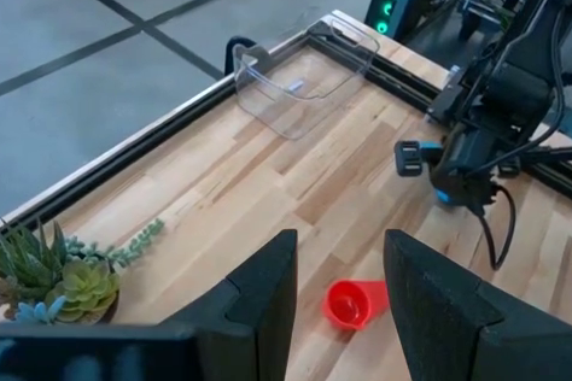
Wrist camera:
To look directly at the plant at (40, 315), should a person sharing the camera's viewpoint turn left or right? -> left
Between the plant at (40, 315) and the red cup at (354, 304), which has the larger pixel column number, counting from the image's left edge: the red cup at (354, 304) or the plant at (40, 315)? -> the red cup
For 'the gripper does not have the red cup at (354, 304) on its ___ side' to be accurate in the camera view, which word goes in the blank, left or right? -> left
